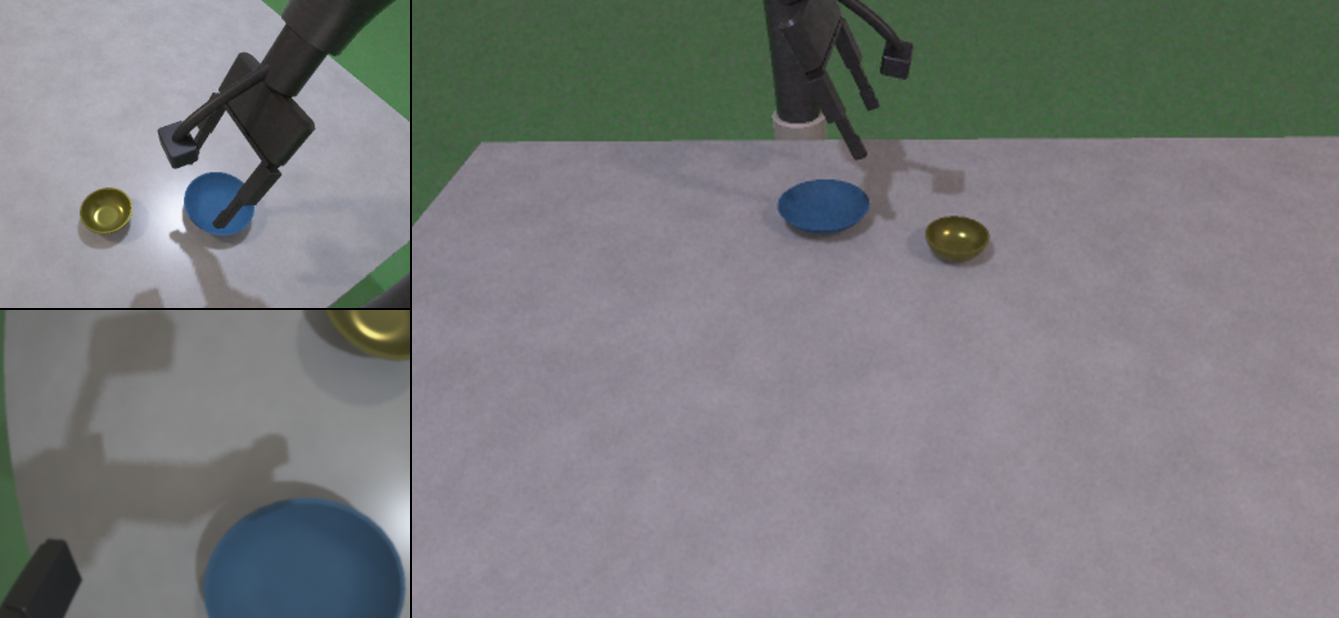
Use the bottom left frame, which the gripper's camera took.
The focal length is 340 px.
Which one is farther, camera-wise: point 94,535 or the bowl at 304,588?

point 94,535

What's nearer the camera in this picture, point 240,371 or point 18,450?

point 240,371

Give me the range from the camera to point 95,407. A rough figure will do. Don't use digits.

two hundred forty-seven millimetres

camera to point 266,482 distance pls
A rough figure will do. Don't use digits.

two hundred seventeen millimetres

How far into the scene is point 171,610, counting from the camera? A rough figure will do. Don't use digits.

two hundred forty-one millimetres

